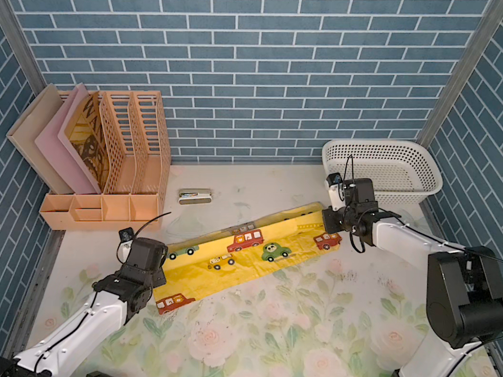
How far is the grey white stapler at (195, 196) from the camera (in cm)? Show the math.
Real size ≈ 11.3 cm
Edge pixels: (177, 196), (213, 196)
Size in pixels = 213 − 177 = 36 px
Focal length ≈ 350 px
Distance from the camera = focal length × real size ÷ size in pixels = 350 × 11.3 ÷ 36 = 109.9 cm
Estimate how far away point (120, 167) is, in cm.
118.4
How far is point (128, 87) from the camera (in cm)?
104.1
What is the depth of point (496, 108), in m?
0.88
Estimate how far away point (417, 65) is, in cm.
99.0
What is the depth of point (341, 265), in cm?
98.7
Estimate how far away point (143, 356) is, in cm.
82.7
